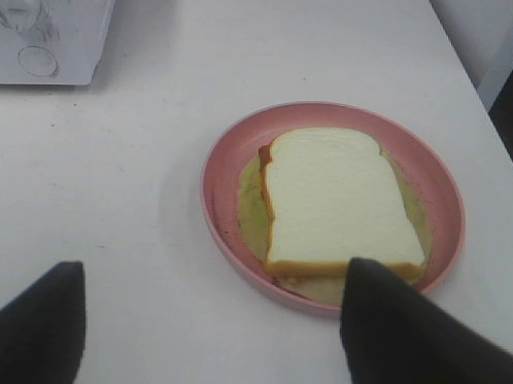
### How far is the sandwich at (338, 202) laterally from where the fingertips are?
Right: 0.10 m

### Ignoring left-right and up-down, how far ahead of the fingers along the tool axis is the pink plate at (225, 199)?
Approximately 0.30 m

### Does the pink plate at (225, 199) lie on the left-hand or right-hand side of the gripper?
Right

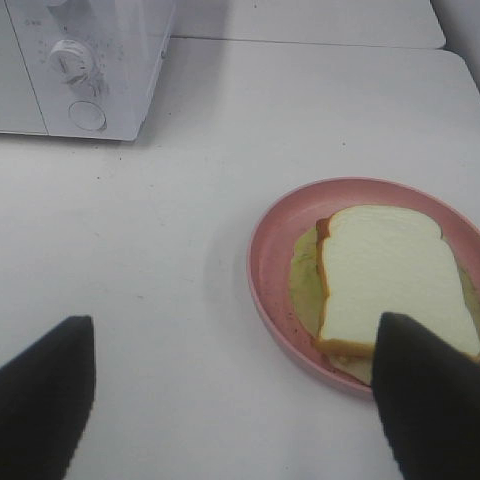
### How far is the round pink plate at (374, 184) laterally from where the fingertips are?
Right: 0.14 m

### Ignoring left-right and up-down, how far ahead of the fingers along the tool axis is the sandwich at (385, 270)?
Approximately 0.24 m

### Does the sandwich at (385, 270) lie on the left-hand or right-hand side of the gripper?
Right

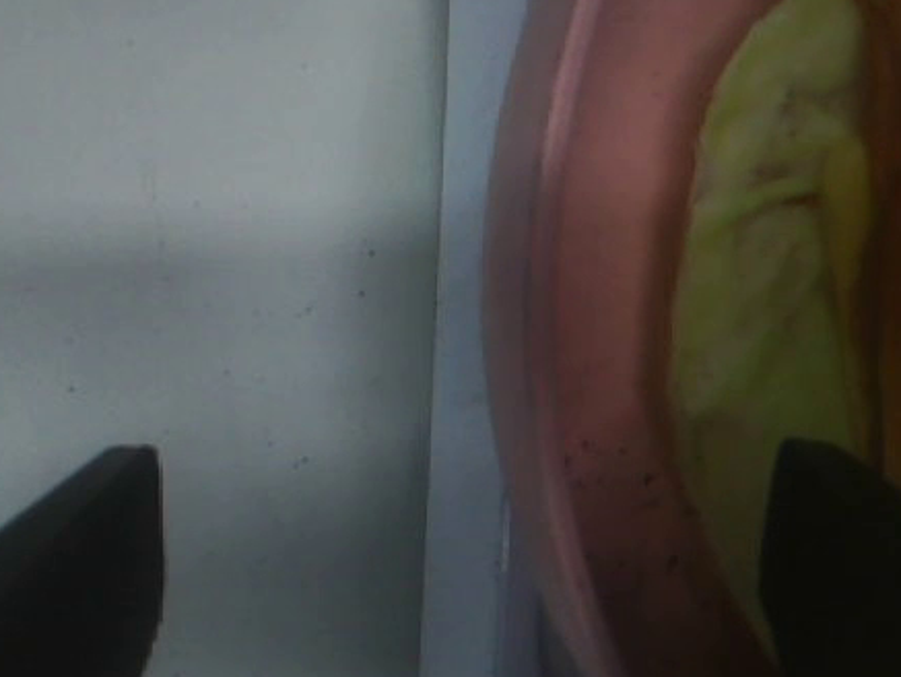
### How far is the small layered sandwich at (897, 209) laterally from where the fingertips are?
Right: 0.07 m

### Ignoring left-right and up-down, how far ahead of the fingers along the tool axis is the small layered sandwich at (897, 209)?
Approximately 0.04 m

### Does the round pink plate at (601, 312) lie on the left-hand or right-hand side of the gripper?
Right

